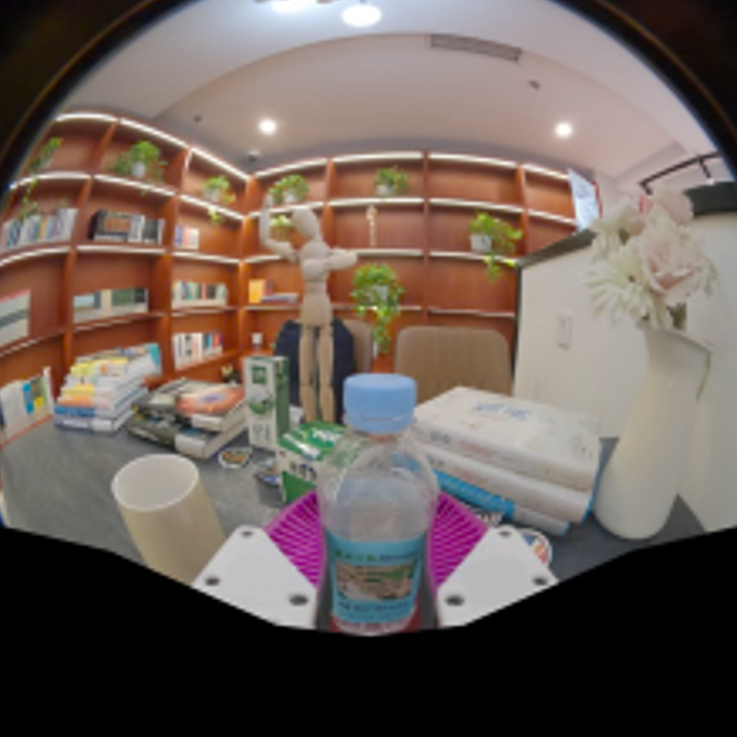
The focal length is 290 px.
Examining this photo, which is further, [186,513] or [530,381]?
[530,381]

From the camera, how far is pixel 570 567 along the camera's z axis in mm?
161

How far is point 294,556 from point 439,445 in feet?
0.83

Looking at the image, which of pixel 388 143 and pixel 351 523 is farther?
pixel 388 143

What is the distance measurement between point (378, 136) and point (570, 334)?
87.77 inches

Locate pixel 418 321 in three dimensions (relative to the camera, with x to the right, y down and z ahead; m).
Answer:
(0.399, -0.374, 2.291)

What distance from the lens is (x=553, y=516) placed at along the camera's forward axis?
208 mm

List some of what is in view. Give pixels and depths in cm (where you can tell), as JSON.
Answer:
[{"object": "matt paper cup", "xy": [166, 513], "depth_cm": 13.7}, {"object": "water bottle", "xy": [378, 516]}, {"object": "table", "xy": [79, 540]}]

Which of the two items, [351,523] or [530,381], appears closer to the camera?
[351,523]

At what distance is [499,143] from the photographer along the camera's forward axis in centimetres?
166.2

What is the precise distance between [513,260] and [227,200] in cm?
233.2

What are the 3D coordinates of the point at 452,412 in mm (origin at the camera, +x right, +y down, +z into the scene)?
(102, 53, 344)

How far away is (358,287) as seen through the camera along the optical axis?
2.20 m

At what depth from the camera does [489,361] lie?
3.010 feet

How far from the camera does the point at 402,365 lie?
0.95 m

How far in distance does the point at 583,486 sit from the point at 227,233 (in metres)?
2.96

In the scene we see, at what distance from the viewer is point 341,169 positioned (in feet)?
7.06

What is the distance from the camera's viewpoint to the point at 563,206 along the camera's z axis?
183.1 centimetres
